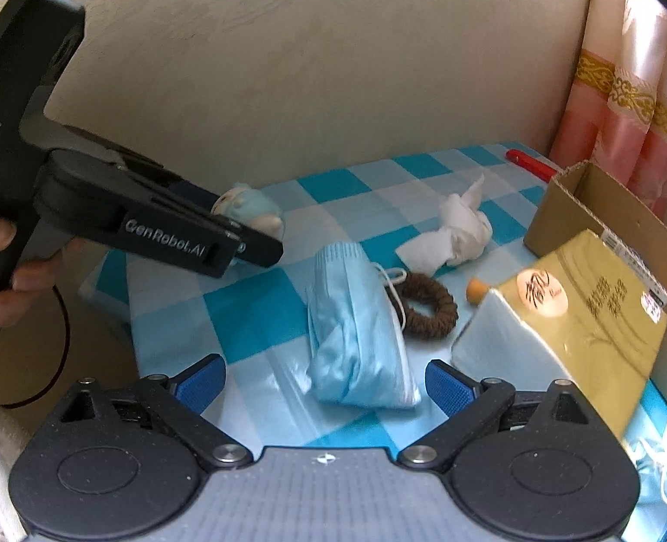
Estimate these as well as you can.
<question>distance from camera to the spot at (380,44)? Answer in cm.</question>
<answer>24.1cm</answer>
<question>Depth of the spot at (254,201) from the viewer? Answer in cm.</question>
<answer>18.2cm</answer>
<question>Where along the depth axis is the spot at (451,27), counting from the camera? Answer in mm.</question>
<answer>254mm</answer>
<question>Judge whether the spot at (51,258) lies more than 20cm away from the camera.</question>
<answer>no</answer>
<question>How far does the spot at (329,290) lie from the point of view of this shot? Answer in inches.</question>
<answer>6.4in</answer>
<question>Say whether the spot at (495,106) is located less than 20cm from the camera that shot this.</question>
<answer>no</answer>
